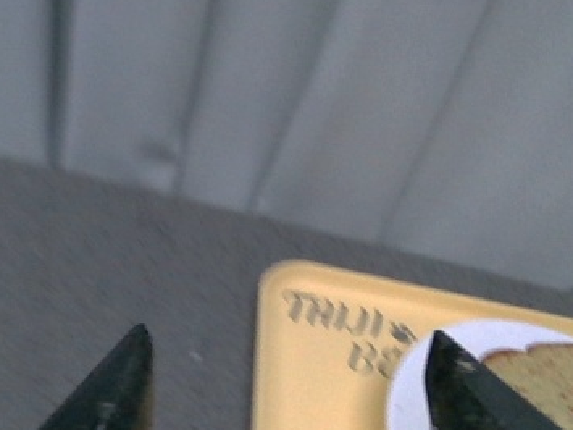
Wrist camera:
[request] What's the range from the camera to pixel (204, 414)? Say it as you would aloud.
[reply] thirteen inches
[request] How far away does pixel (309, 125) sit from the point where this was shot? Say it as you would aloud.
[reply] seventeen inches
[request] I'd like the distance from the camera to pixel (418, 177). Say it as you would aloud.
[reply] eighteen inches
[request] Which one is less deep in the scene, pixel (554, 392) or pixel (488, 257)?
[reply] pixel (554, 392)
